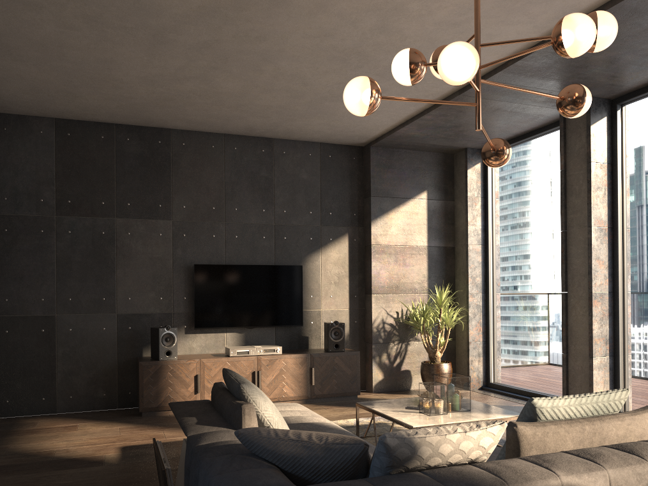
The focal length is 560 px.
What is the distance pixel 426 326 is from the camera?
666 cm

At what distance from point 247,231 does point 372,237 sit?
1521 millimetres

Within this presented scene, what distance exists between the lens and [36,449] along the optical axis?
14.2 feet

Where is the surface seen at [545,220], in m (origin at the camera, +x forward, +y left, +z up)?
(6.20, -2.42, 0.24)

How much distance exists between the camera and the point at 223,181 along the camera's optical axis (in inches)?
257

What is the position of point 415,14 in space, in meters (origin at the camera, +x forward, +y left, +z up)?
(3.89, -0.61, 1.51)

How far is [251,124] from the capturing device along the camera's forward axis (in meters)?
6.27

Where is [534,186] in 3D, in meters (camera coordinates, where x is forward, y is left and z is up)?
(6.40, -2.35, 0.63)

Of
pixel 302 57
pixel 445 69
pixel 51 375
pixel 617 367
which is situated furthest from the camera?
pixel 51 375

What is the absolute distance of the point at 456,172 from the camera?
7356 millimetres

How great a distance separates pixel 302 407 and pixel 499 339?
3500 mm

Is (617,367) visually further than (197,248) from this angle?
No

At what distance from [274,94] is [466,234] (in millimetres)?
3067

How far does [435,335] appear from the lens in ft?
23.3

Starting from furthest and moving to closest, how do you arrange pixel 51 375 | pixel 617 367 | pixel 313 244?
pixel 313 244 > pixel 51 375 > pixel 617 367

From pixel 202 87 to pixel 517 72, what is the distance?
270cm

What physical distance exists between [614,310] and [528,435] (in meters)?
3.64

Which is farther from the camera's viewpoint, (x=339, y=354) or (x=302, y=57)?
(x=339, y=354)

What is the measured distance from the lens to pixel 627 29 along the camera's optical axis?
403cm

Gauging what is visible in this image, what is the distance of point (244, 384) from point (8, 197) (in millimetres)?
4240

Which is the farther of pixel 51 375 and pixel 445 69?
pixel 51 375

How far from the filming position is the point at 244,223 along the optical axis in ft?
21.5

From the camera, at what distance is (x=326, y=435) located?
201cm
